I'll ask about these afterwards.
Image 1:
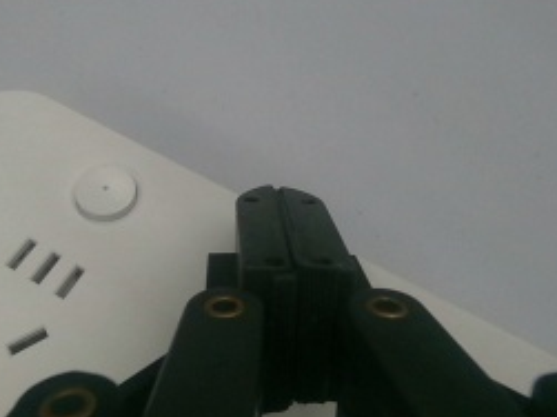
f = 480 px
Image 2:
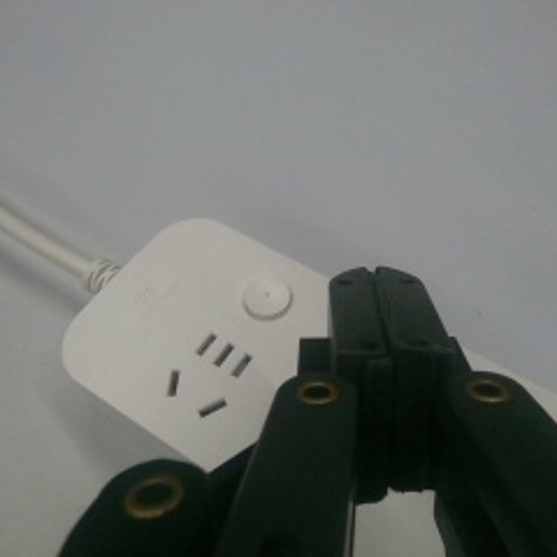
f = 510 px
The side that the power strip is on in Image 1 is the left.
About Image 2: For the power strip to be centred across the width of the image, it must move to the right.
